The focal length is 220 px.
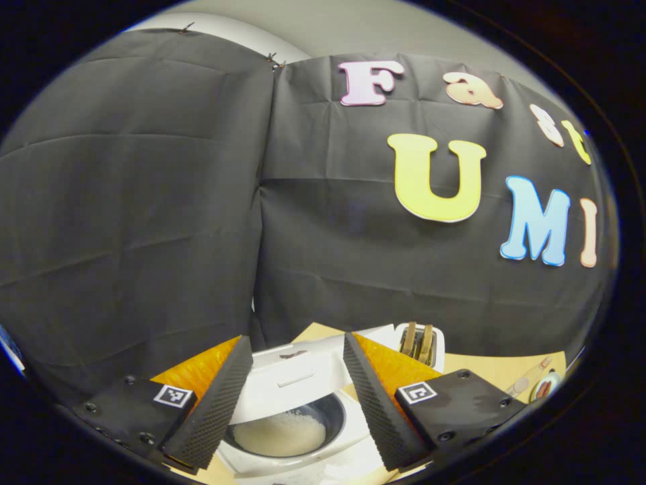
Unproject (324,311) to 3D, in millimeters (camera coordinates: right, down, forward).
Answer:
(10, 266, 697)

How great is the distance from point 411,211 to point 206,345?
30.30 inches

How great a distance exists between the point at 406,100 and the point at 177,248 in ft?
2.757

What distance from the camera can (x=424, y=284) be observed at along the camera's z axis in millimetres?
575

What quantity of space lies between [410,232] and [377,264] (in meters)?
0.141

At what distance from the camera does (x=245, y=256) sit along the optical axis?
26.35 inches

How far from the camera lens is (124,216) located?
0.326 meters

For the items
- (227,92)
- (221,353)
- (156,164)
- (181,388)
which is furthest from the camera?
(227,92)

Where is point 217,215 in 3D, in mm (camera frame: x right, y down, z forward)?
(-302, -89, 562)

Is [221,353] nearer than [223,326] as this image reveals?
Yes

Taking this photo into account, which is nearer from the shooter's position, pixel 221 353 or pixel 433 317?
pixel 221 353

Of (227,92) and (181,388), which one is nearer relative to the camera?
(181,388)

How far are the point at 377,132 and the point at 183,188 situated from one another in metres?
0.588

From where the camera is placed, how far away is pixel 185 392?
56 mm

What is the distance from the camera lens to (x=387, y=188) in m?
0.580

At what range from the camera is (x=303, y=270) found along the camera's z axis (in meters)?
0.701

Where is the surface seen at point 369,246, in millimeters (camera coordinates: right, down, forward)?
(135, 14, 618)

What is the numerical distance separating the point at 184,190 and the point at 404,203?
1.909 ft

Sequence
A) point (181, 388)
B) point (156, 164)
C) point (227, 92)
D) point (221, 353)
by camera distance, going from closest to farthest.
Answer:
point (181, 388)
point (221, 353)
point (156, 164)
point (227, 92)

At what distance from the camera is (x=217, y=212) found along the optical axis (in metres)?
0.561

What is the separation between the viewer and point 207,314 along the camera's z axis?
0.558m

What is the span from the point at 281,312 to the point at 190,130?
0.755m

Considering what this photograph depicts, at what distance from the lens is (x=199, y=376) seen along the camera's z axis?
76mm
